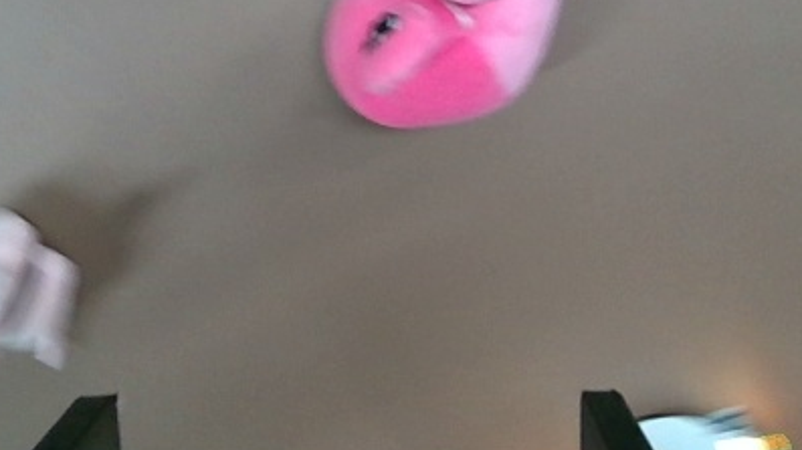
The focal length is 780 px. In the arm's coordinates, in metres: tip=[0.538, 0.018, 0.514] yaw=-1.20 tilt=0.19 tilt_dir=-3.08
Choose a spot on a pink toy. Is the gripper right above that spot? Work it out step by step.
Pink toy: pixel (441, 25)
Where the gripper would land: (416, 29)
Error right in the image ≈ 0.018 m
Error up in the image ≈ 0.003 m
Image right, in the arm's axes = (cos(yaw), sin(yaw)) = (cos(-1.20), sin(-1.20)) = (0.362, -0.932)
Image up, in the arm's axes = (-sin(yaw), cos(yaw)) = (0.932, 0.362)
Move = error right * image right + error up * image up = 0.018 * (0.362, -0.932) + 0.003 * (0.932, 0.362) = (0.009, -0.016) m
Target = tip + move = (0.538, 0.018) + (0.009, -0.016) = (0.547, 0.002) m
Length of the move = sqrt(0.009^2 + (-0.016)^2) = 0.018 m
Lined up (within 0.02 m)? 0.018 < 0.02, so yes
